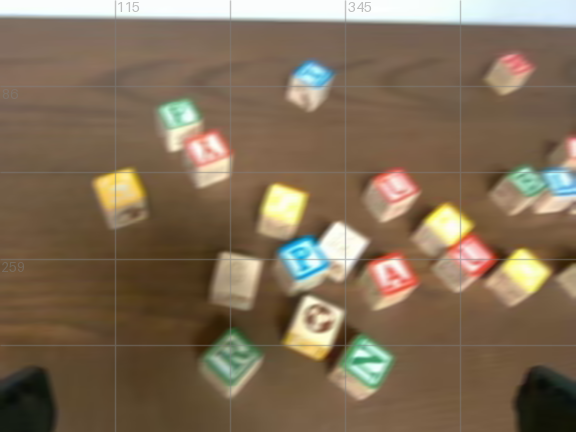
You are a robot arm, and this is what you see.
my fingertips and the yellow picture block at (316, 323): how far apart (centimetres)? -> 24
